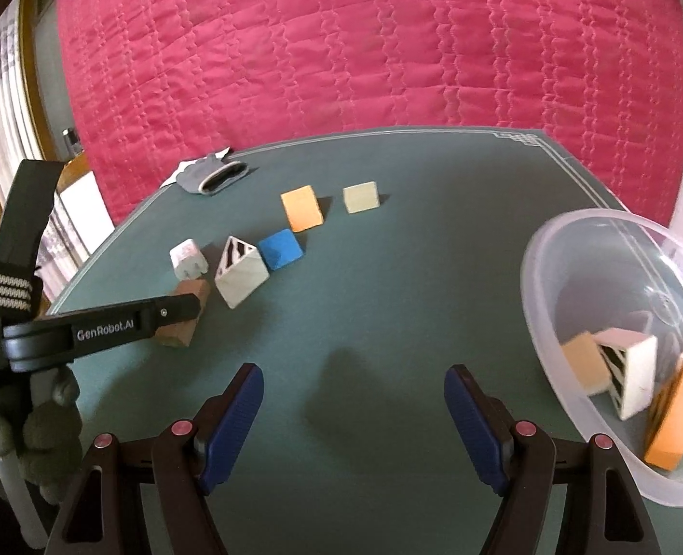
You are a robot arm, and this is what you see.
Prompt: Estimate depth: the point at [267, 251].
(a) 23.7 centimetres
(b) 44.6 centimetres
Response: a

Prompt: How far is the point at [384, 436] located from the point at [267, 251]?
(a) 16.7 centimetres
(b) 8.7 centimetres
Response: a

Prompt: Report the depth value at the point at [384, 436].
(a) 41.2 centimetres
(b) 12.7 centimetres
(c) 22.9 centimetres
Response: b

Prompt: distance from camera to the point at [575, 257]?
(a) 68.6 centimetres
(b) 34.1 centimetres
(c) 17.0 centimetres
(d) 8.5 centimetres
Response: c

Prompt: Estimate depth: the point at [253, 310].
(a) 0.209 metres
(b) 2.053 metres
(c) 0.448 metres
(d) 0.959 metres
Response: a

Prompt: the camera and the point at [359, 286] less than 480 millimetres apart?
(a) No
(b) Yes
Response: b

